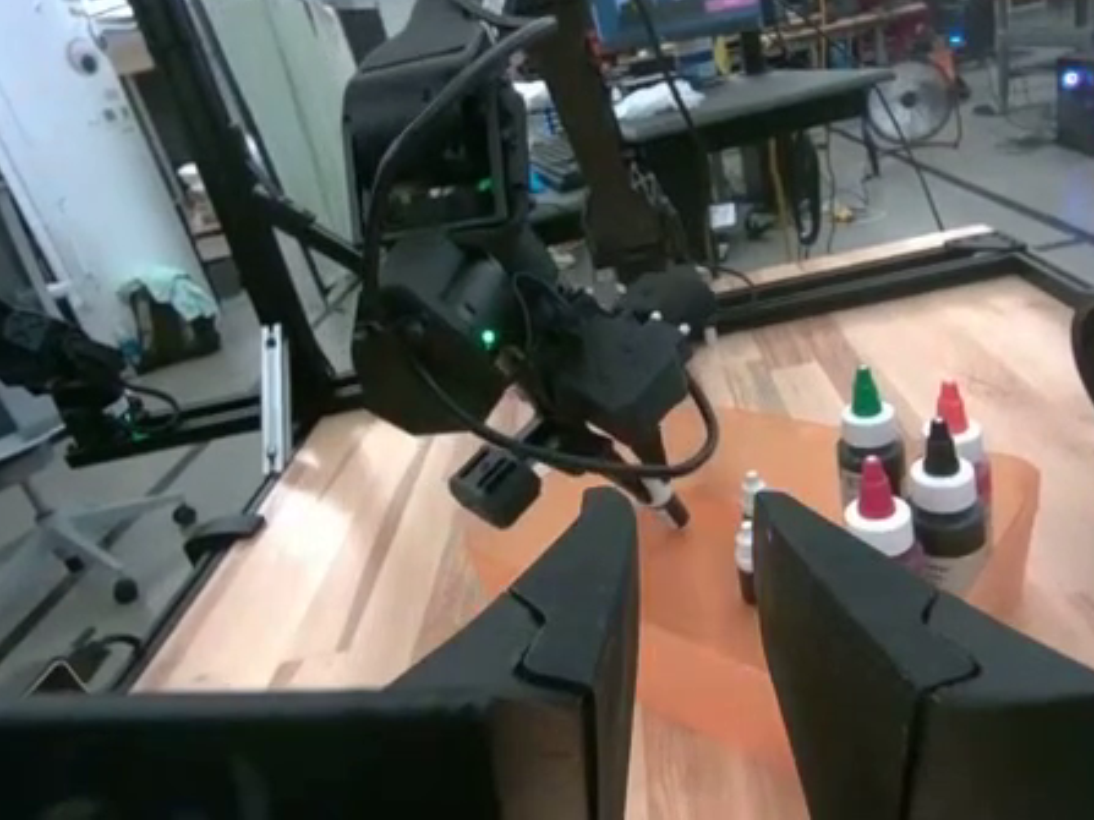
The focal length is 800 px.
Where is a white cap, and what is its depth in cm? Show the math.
Pixel: (941, 493)
Edges: (909, 485), (975, 485)
Size in the image = 975 - 909 = 66 px
Physical size: about 2.7 cm
Depth = focal length * physical size / size in the image = 800 * 2.7 / 66 = 32.7 cm
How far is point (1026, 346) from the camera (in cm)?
64.4
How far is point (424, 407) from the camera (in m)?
0.338
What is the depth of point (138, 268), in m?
3.719
